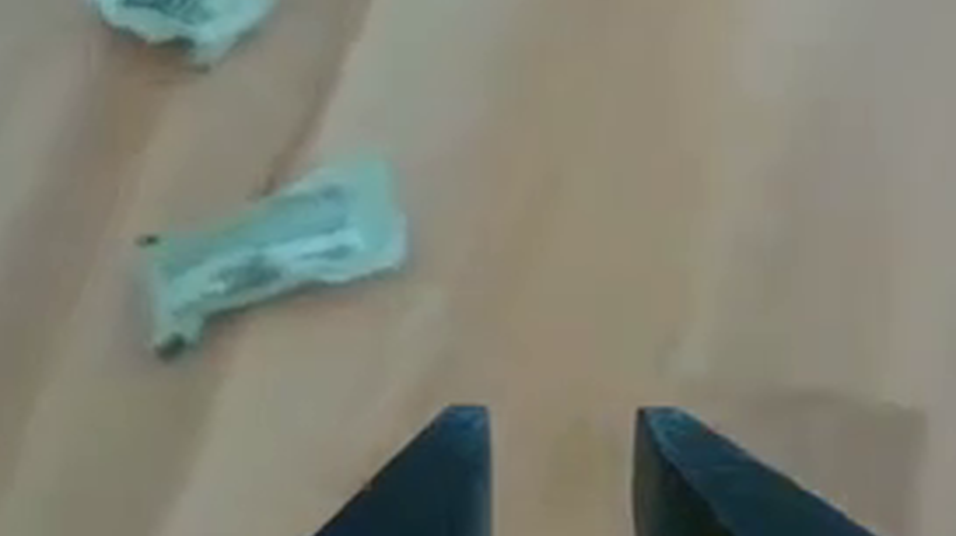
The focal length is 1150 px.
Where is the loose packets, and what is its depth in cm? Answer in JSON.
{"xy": [271, 250], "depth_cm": 23.3}
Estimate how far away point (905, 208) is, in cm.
20.6
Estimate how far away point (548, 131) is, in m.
0.237
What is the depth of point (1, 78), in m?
0.296
